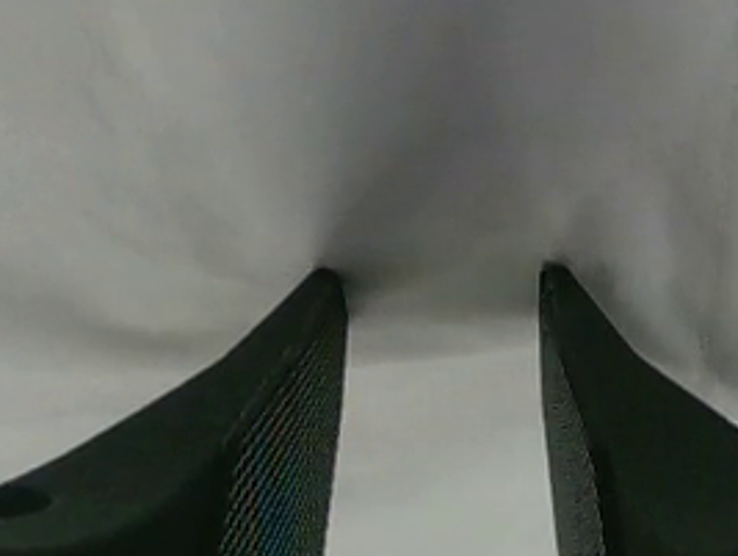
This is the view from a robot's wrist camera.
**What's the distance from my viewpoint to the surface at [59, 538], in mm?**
The surface at [59, 538] sits about 67 mm away.

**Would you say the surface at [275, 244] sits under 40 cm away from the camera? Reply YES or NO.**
YES

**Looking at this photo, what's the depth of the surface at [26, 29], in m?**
Maybe 0.122 m.

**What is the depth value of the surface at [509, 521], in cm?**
About 20.9 cm from the camera.

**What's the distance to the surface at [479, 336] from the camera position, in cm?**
16.3 cm.

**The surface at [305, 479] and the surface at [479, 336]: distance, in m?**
roughly 0.052 m

